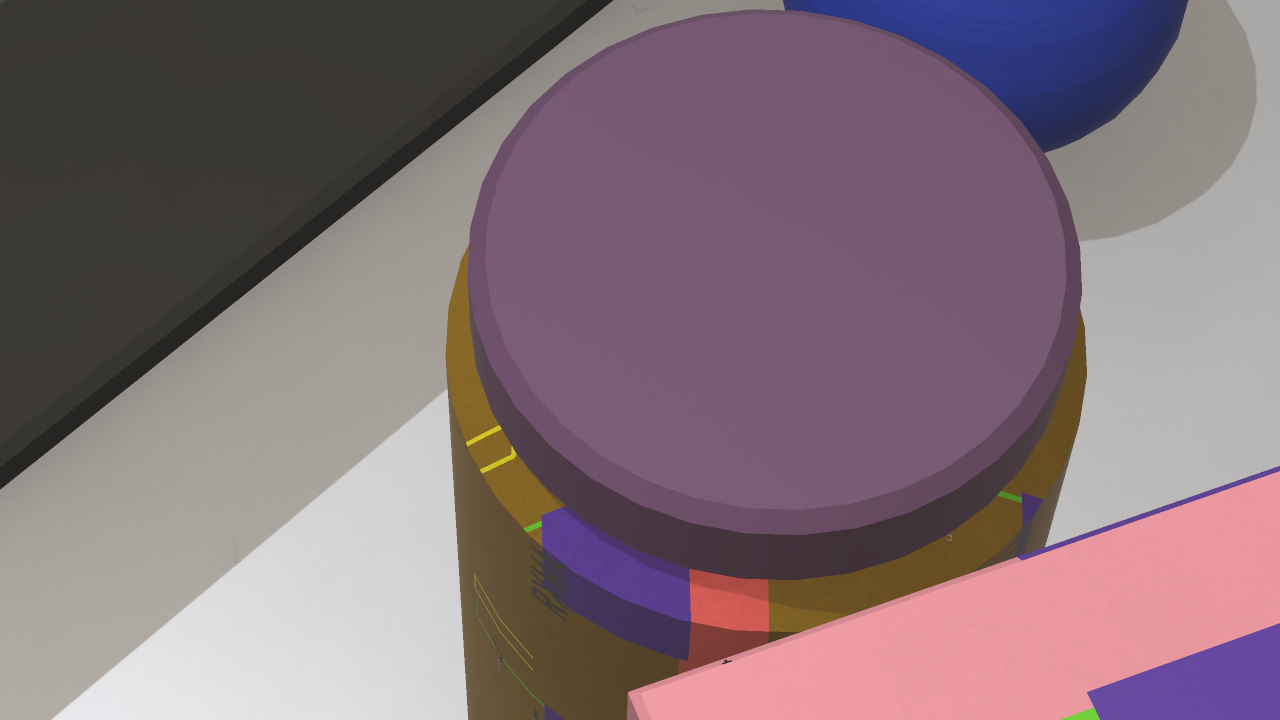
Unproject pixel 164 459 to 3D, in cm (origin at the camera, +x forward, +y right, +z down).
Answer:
(52.7, -7.5, 1.6)

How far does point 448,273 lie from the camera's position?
545mm

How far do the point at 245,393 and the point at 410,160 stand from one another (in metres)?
0.050

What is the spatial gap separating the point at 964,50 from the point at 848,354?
6.04 inches

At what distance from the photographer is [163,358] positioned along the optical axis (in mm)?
533

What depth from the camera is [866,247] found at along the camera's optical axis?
14.69 inches

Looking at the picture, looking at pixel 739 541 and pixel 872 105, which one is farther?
pixel 872 105

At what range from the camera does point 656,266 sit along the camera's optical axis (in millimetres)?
371

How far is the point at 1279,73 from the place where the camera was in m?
0.568

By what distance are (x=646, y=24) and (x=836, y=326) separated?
0.689 feet

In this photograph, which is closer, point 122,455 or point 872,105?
point 872,105

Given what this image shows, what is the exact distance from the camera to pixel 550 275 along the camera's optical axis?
14.59 inches

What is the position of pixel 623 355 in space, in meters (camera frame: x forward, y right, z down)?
(0.366, -0.002, 0.000)

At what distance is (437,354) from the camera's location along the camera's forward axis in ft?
1.763

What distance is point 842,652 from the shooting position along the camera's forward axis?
0.278 metres

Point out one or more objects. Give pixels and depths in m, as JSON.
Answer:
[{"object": "jar", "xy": [748, 354], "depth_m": 0.366}]

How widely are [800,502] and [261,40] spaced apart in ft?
0.734

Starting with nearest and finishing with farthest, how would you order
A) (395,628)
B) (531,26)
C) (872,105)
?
(872,105) < (395,628) < (531,26)
